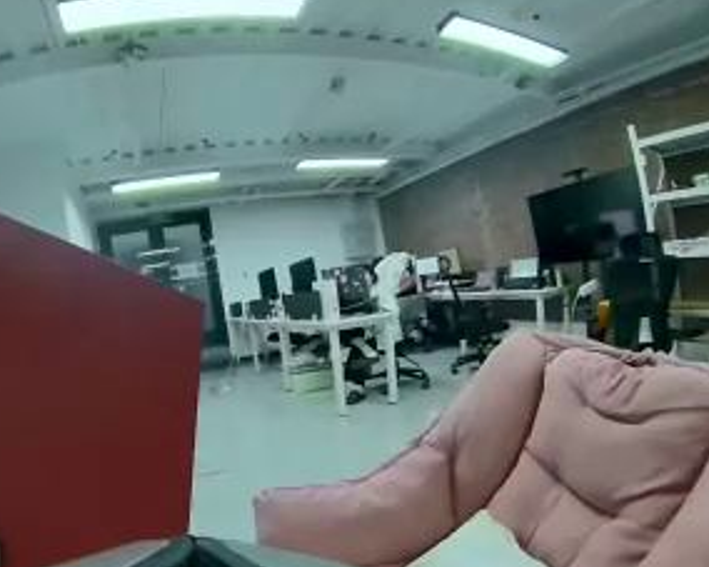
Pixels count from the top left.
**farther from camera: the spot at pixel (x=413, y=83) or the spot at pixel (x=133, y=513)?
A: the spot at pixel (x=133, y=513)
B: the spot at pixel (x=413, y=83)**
B

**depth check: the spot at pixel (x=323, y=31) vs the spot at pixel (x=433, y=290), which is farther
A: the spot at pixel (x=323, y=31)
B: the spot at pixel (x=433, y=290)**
B

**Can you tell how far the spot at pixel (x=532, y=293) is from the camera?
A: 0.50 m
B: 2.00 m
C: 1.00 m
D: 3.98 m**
D

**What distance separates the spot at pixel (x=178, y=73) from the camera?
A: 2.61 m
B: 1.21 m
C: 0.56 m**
A

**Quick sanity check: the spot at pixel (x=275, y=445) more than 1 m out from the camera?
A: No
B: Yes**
B

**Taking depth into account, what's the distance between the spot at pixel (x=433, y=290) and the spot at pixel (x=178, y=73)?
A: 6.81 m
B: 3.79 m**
B

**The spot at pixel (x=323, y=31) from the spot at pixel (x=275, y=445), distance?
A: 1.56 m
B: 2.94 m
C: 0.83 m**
B

